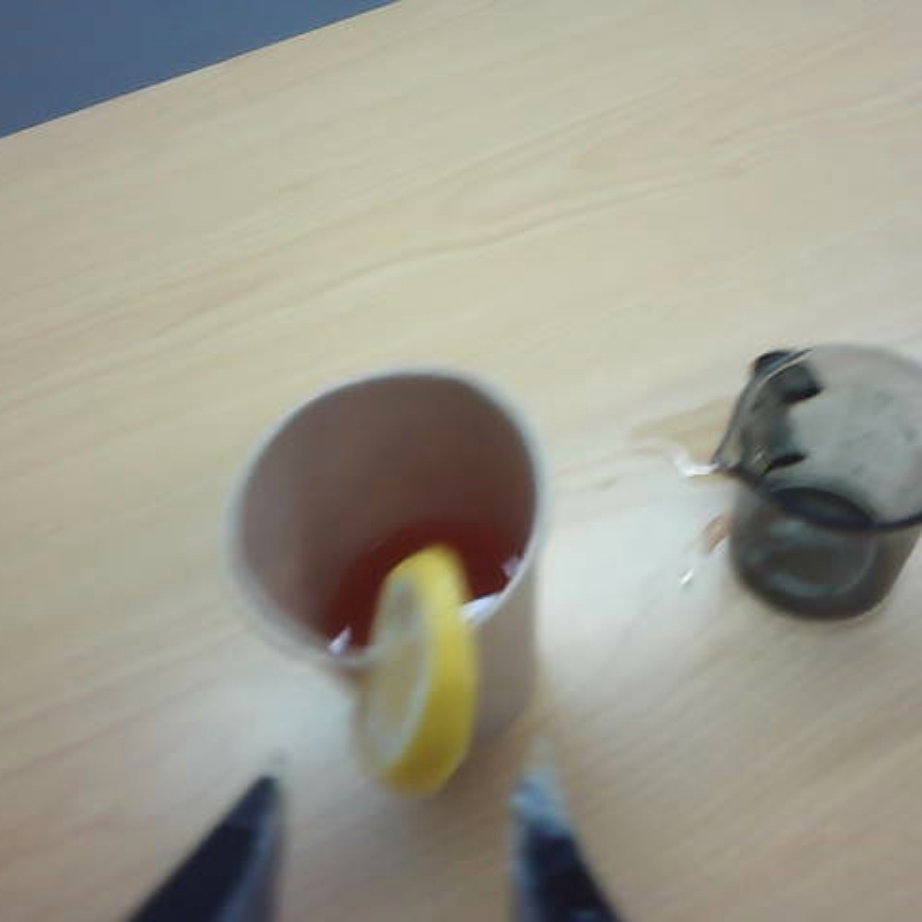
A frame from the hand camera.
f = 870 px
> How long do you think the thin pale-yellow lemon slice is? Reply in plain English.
The length of the thin pale-yellow lemon slice is about 0.045 metres.
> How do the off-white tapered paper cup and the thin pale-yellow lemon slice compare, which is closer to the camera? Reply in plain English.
Between the off-white tapered paper cup and the thin pale-yellow lemon slice, the one closer to the camera is the thin pale-yellow lemon slice.
